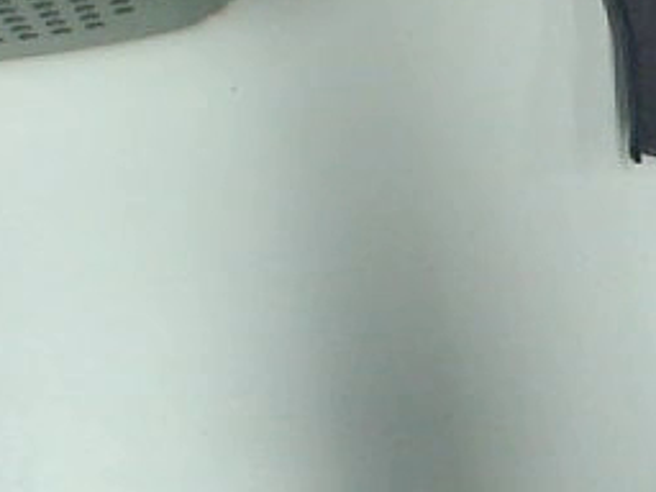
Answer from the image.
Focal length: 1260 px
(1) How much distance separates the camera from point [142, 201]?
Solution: 418 mm
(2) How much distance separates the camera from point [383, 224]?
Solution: 419 mm
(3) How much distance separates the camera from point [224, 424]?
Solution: 410 mm
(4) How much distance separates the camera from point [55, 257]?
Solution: 415 mm
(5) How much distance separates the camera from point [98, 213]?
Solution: 417 mm
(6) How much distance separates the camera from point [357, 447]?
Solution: 411 mm
